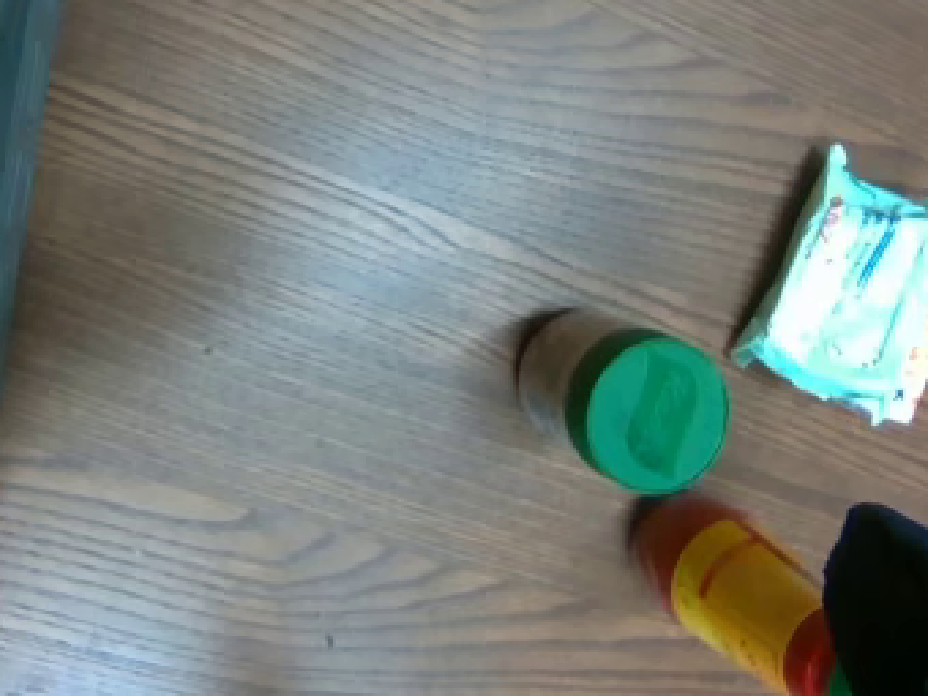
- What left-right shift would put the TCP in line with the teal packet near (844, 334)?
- Should be 222 mm right.
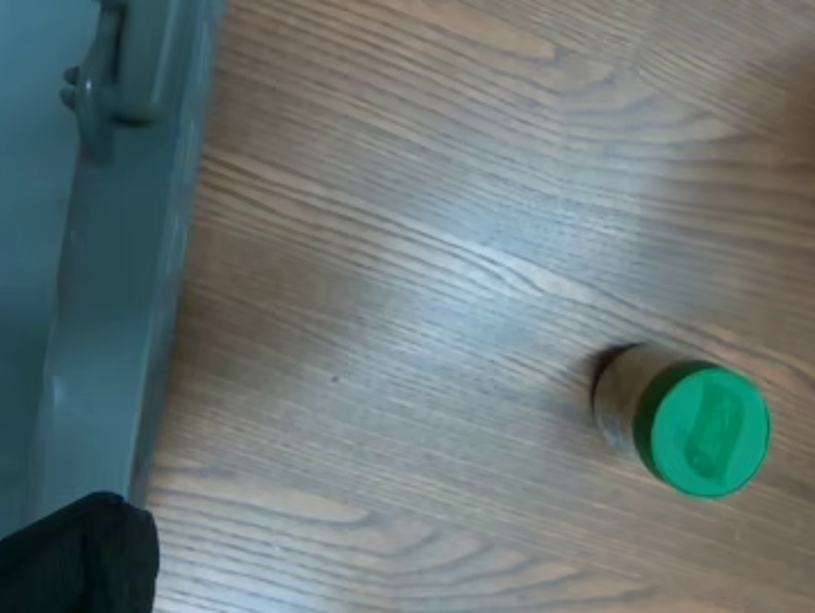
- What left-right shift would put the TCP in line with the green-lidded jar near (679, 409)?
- Should be 89 mm right.
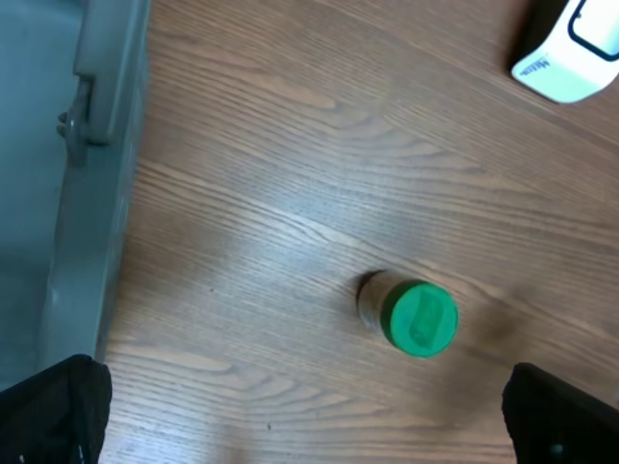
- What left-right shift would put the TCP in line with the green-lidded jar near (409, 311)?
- Should be 91 mm right.
